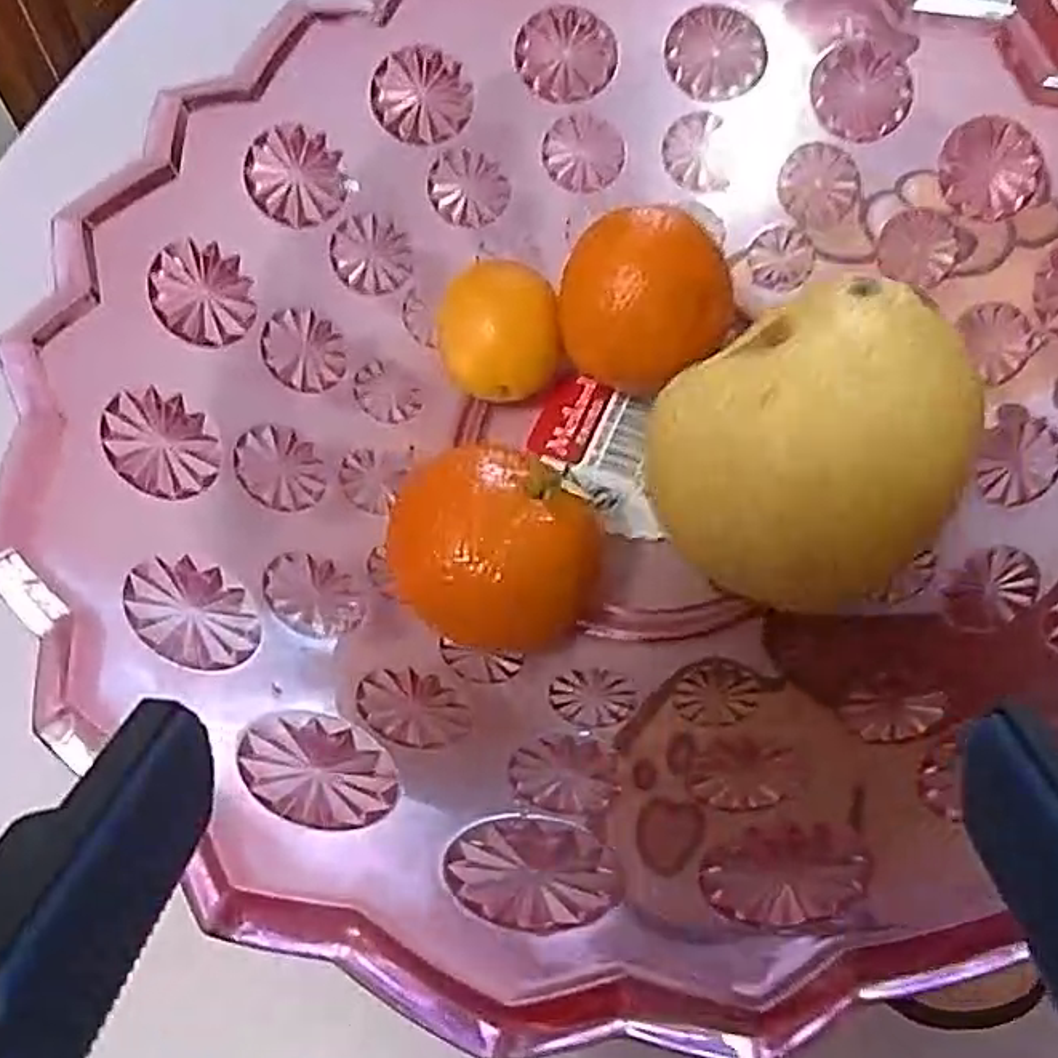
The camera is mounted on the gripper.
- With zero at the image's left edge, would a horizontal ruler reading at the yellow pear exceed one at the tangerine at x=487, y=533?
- yes
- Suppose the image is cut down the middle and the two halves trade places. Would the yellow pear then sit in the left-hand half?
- yes
